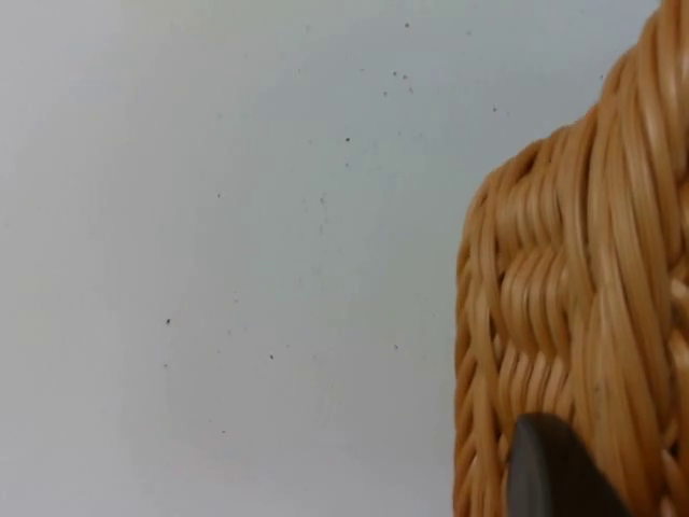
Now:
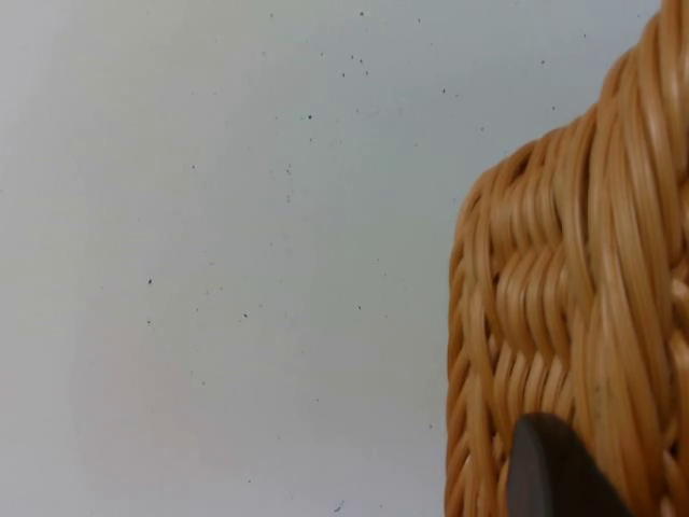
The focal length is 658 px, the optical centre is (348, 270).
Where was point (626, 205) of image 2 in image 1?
moved
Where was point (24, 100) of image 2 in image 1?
[32, 123]
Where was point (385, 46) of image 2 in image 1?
[429, 62]
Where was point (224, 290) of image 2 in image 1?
[250, 331]
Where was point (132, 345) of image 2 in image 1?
[148, 394]
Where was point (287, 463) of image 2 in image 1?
out of view
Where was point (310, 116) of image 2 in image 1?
[348, 139]
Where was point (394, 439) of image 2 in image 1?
[435, 496]
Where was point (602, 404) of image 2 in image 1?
moved
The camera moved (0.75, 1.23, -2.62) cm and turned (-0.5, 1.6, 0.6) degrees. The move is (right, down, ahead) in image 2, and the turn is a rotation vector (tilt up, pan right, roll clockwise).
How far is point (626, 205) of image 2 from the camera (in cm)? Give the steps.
In image 1: it moved, so can't triangulate
Estimated depth ~ 11.1 cm
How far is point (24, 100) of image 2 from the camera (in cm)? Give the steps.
In image 1: (32, 123)
Lens distortion: small
Without the rotation = (32, 123) rotated by (0.5, -1.6, -0.6) degrees = (7, 118)
Parallax in y = 118 - 100 = 18 px
Pixels from centre = 118 - 270 = -152 px
Depth = (focal length * move down - pixels from centre * move ahead) / parallax = (658 * 1.23 - (-152) * (-2.62)) / 18 = (809.34 - 398.24) / 18 = 411.1 / 18 = 22.8 cm
